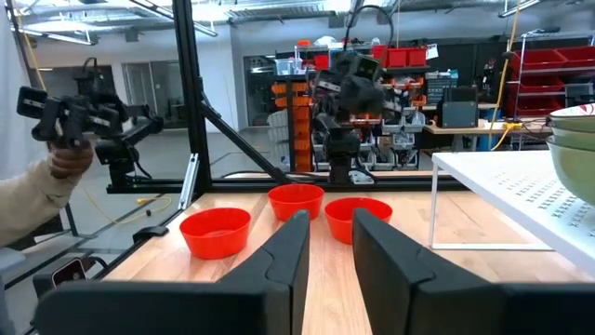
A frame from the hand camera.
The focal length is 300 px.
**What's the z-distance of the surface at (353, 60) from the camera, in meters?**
0.600 meters.

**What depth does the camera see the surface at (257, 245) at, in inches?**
20.2 inches.

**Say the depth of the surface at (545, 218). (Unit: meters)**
0.224 meters.

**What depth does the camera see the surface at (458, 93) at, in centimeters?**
208.8 centimeters.

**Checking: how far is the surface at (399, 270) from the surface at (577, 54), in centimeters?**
381.2 centimeters.

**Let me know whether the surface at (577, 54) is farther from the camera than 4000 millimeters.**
No.

